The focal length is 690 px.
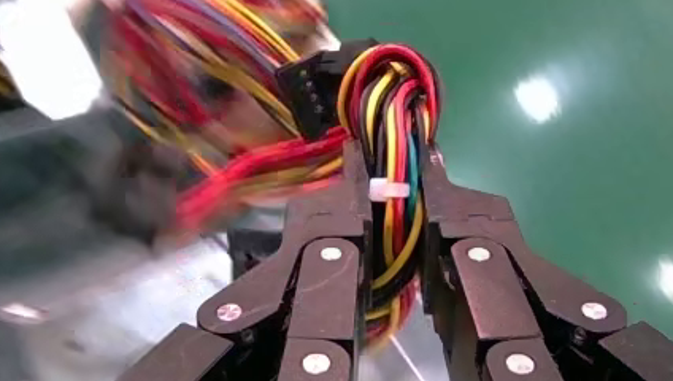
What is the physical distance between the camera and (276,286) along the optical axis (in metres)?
0.11

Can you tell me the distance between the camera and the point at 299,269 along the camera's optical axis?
0.12 metres

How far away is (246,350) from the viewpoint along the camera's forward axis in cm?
10.0

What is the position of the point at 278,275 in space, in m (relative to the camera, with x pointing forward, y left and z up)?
(0.112, 0.009, -0.014)

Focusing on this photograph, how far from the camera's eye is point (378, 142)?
15.8 cm

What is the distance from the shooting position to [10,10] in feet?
0.98

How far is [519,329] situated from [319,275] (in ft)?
0.10

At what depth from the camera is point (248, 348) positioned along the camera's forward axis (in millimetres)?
100

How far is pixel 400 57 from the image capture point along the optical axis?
0.537 ft

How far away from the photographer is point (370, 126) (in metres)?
0.16

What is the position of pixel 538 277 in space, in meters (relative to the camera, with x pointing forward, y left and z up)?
(0.112, -0.033, -0.014)

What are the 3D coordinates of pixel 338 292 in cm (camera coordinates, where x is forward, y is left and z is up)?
(10.5, 0.0, -1.5)

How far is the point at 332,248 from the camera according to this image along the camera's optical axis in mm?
117
